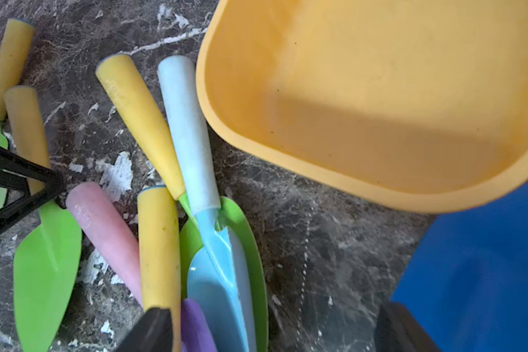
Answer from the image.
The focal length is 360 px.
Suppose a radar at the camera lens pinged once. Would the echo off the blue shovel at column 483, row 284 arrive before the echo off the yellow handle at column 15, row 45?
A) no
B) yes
B
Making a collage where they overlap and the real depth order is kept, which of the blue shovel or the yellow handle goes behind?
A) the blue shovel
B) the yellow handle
B
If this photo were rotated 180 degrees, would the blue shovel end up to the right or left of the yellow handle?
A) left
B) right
A
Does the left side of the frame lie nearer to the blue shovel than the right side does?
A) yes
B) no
B
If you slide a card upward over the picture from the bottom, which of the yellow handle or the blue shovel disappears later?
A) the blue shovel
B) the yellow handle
B
